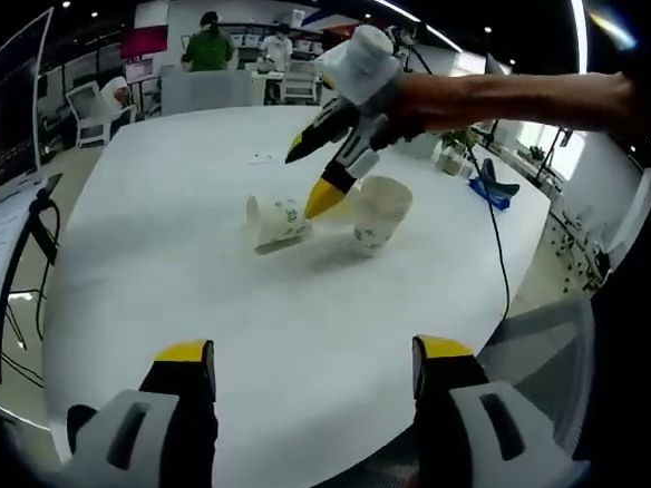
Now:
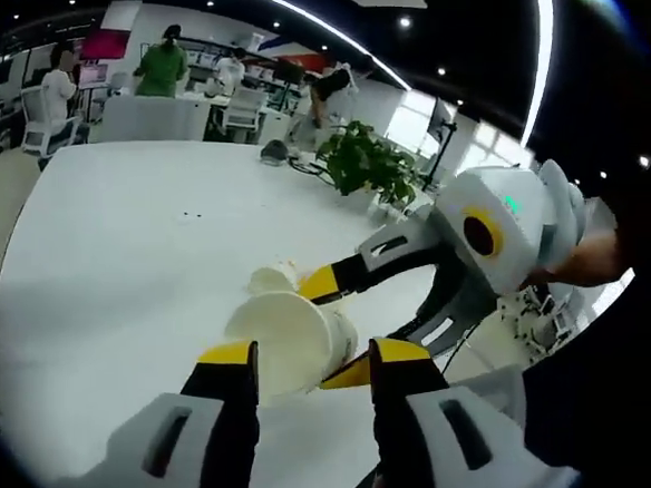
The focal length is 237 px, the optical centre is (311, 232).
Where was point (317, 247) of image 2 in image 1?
hidden
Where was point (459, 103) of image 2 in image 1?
[512, 62]
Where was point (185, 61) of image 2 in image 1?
[231, 43]
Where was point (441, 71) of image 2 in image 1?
[488, 30]
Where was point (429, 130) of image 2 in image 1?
hidden
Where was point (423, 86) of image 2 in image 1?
[473, 46]
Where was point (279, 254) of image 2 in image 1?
hidden
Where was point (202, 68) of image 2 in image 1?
[249, 49]
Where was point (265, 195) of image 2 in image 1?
hidden
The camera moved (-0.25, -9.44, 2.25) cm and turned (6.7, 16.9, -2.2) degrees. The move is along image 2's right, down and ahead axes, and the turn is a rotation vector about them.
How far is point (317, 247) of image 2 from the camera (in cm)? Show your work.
In image 1: hidden, so can't triangulate
Depth by eye ~ 59.8 cm
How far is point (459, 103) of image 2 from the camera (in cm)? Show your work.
In image 1: (512, 62)
Lens distortion: too large to triangulate
Depth by eye ~ 412.1 cm
